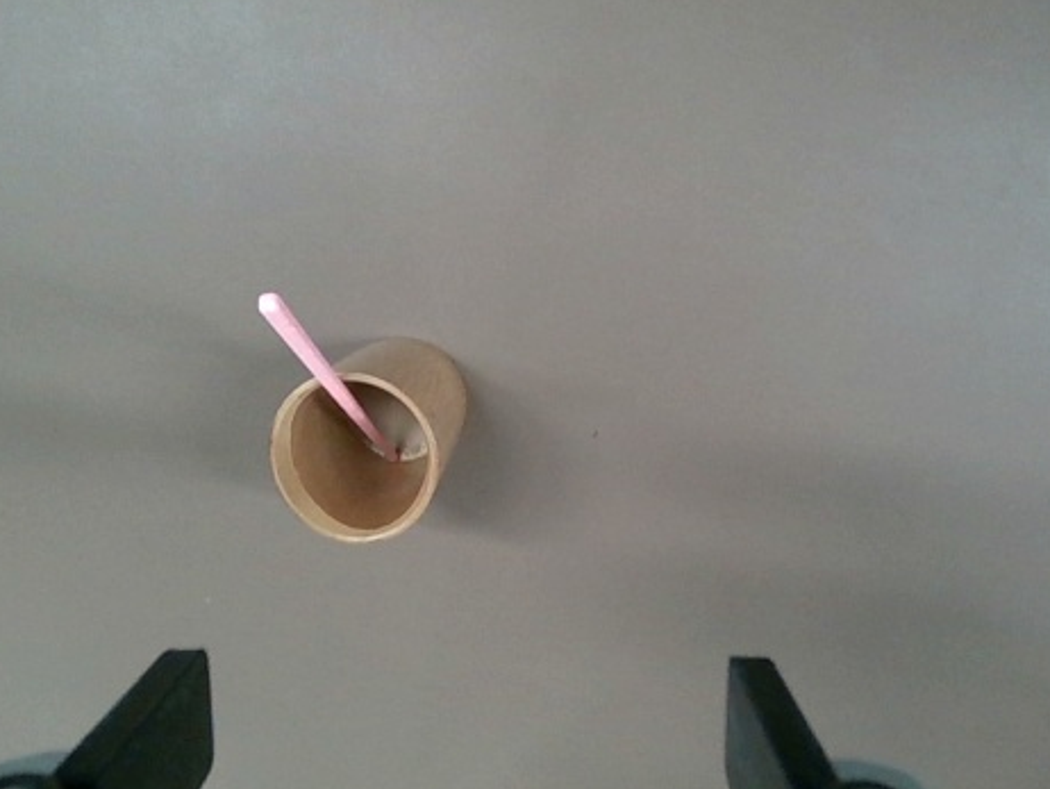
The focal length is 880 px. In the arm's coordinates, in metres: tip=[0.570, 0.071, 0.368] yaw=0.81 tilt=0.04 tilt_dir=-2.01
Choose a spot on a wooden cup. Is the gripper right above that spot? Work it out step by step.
Wooden cup: at (351, 494)
Going straight down, the gripper lands at: (534, 376)
Offset right in the picture ~ -0.095 m
Offset up in the picture ~ -0.050 m
Picture right, in the arm's axes = (cos(yaw), sin(yaw)) = (cos(0.81), sin(0.81)) = (0.689, 0.724)
Picture up, in the arm's axes = (-sin(yaw), cos(yaw)) = (-0.724, 0.689)
Move = offset right * picture right + offset up * picture up = -0.095 * (0.689, 0.724) + (-0.050) * (-0.724, 0.689) = (-0.029, -0.103) m
Goal = tip + move = (0.570, 0.071) + (-0.029, -0.103) = (0.541, -0.032) m
Distance to move = sqrt((-0.029)**2 + (-0.103)**2) = 0.107 m
Lined up (within 0.02 m)? 0.107 >= 0.02, so no
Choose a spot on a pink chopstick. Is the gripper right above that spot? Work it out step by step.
Pink chopstick: at (269, 305)
Going straight down, the gripper lands at: (534, 376)
Offset right in the picture ~ -0.088 m
Offset up in the picture ~ 0.059 m
Picture right, in the arm's axes = (cos(yaw), sin(yaw)) = (cos(0.81), sin(0.81)) = (0.689, 0.724)
Picture up, in the arm's axes = (-sin(yaw), cos(yaw)) = (-0.724, 0.689)
Move = offset right * picture right + offset up * picture up = -0.088 * (0.689, 0.724) + 0.059 * (-0.724, 0.689) = (-0.103, -0.023) m
Goal = tip + move = (0.570, 0.071) + (-0.103, -0.023) = (0.467, 0.048) m
Distance to move = sqrt((-0.103)**2 + (-0.023)**2) = 0.106 m
Lined up (within 0.02 m)? 0.106 >= 0.02, so no
